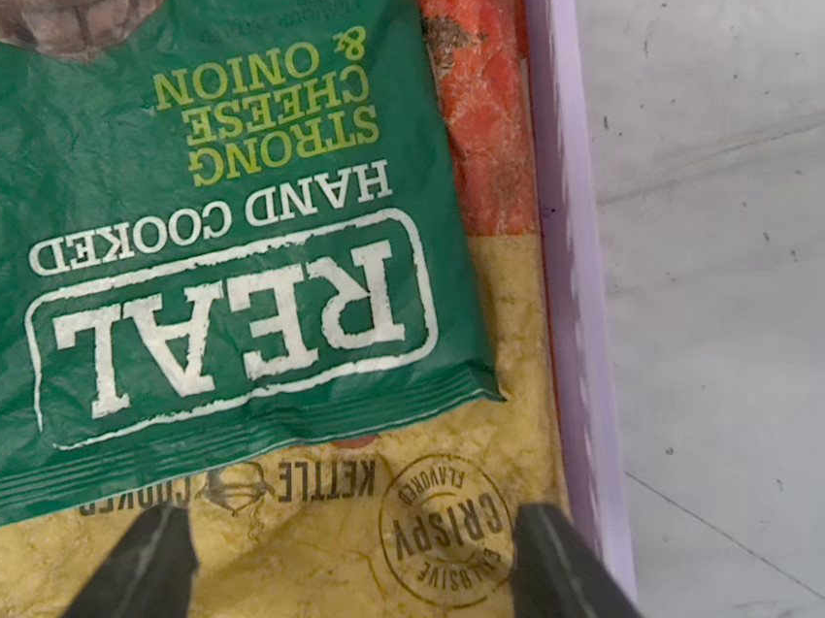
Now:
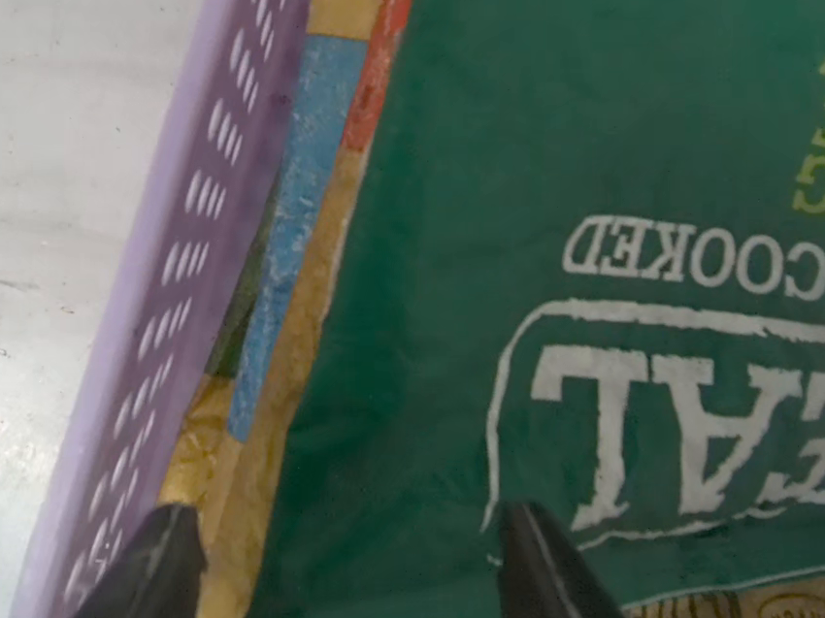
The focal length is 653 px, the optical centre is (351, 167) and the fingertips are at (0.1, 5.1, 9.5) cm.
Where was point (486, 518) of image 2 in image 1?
[40, 420]
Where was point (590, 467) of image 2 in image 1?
[94, 377]
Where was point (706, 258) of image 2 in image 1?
[145, 237]
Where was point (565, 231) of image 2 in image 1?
[28, 255]
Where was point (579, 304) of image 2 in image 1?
[67, 289]
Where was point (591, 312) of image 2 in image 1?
[78, 292]
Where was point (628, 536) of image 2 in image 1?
[164, 420]
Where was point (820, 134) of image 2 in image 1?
[192, 137]
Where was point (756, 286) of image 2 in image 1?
[185, 240]
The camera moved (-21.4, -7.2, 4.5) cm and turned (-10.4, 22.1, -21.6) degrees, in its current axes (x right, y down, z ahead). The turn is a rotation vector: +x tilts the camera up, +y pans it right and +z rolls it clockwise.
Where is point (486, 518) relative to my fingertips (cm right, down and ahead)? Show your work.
Match in image 1: (40, 420)
Lens distortion: small
Without the rotation = (40, 420) rotated by (10.4, -22.1, 21.6) degrees = (-415, 131)
Parallax in x = -415 - 486 = -901 px
Pixels from centre = -415 - 351 = -766 px
Depth = (focal length * move right - pixels from centre * move ahead) / parallax = (653 * (-21.4) - (-766) * 4.5) / (-901) = (-13974.2 - (-3447)) / (-901) = -10527.2 / (-901) = 11.7 cm
Right of the camera: about 2.5 cm
Down from the camera: about 5.8 cm
From the fingertips = (right, down, depth) - fingertips = (2.5, 5.8, 11.7) - (0.1, 5.1, 9.5) = (2.4, 0.7, 2.2) cm
Would the fingertips close on that exact spot? no
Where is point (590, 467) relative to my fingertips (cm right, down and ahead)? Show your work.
Match in image 1: (94, 377)
Lens distortion: small
Without the rotation = (94, 377) rotated by (10.4, -22.1, 21.6) degrees = (-309, 104)
Parallax in x = -309 - 590 = -899 px
Pixels from centre = -309 - 351 = -660 px
Depth = (focal length * move right - pixels from centre * move ahead) / parallax = (653 * (-21.4) - (-660) * 4.5) / (-899) = (-13974.2 - (-2970)) / (-899) = -11004.2 / (-899) = 12.2 cm
Right of the camera: about 4.5 cm
Down from the camera: about 5.2 cm
From the fingertips = (right, down, depth) - fingertips = (4.5, 5.2, 12.2) - (0.1, 5.1, 9.5) = (4.4, 0.1, 2.7) cm
Would the fingertips close on that exact spot? no
